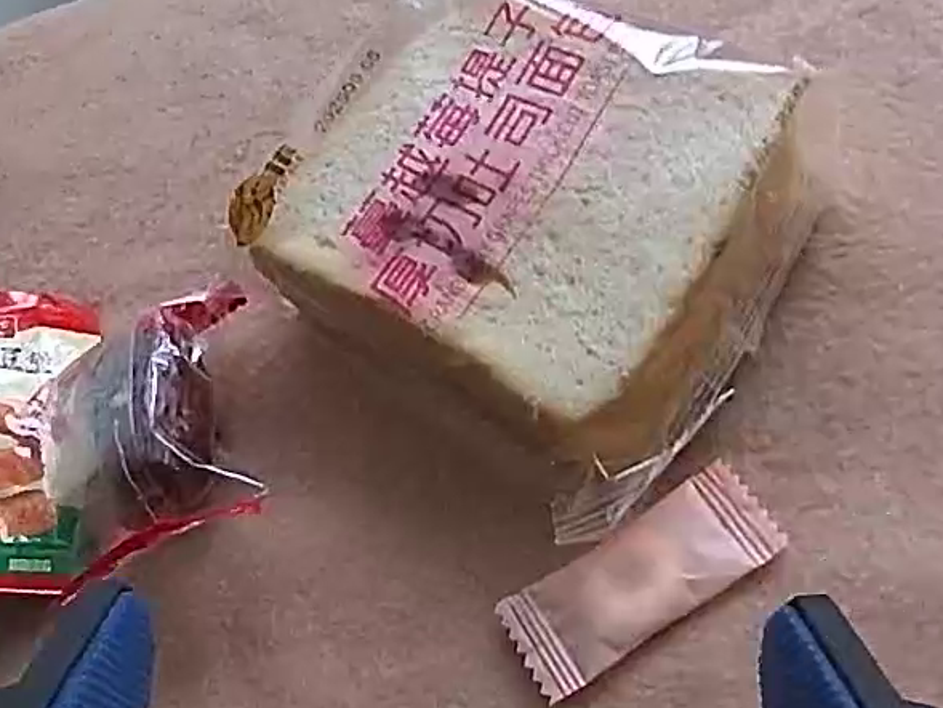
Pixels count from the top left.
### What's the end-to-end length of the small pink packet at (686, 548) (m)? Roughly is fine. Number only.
0.05

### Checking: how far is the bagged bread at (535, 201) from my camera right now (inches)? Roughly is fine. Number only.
7

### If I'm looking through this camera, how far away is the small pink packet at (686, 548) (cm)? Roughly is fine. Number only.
17

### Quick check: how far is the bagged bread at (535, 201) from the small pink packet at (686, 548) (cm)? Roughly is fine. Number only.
7

